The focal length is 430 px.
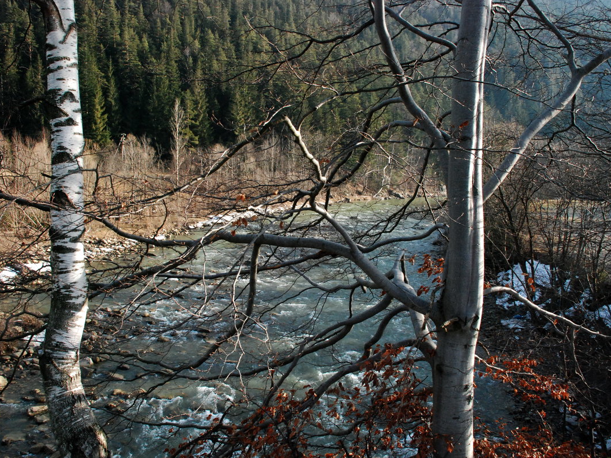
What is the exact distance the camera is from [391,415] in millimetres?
3529

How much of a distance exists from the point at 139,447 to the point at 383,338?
16.4 feet

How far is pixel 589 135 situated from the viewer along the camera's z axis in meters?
7.13

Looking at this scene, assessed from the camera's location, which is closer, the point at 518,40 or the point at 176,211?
the point at 176,211

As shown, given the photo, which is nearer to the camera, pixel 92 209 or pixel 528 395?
pixel 92 209

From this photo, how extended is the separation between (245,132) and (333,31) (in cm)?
209

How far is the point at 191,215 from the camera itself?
3.16m

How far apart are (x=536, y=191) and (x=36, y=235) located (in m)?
9.46

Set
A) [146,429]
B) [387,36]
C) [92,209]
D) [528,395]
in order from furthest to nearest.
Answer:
[146,429] → [528,395] → [92,209] → [387,36]

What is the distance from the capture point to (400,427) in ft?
13.1

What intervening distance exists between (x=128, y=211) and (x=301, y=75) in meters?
2.00

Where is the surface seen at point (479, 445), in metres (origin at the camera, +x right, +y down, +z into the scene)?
(1.70, 2.12, 4.18)

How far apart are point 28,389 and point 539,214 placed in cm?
1098

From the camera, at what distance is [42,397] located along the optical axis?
6.94 metres

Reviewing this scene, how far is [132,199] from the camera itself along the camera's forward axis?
3.26 meters

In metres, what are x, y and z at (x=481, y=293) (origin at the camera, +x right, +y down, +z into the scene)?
(1.29, 0.47, 3.12)

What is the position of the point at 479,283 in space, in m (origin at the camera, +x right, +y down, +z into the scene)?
(1.26, 0.40, 3.10)

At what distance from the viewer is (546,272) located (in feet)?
32.9

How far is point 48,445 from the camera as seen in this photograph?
590 centimetres

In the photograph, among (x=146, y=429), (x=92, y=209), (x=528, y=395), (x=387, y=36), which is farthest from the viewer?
(x=146, y=429)

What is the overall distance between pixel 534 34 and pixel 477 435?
5.44 meters

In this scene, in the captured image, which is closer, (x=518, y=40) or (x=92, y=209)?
(x=92, y=209)

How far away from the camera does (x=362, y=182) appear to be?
3908 millimetres
